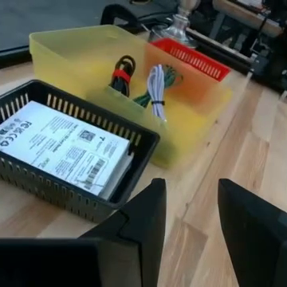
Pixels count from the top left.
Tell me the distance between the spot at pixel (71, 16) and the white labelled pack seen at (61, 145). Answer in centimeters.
About 326.8 centimetres.
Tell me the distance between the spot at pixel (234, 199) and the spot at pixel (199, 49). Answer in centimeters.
About 72.4 centimetres.
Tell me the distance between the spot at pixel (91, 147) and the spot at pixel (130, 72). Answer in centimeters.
About 22.7 centimetres.
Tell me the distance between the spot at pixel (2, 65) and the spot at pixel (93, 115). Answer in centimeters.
About 19.6 centimetres.
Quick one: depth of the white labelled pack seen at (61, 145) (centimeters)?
About 25.5 centimetres.
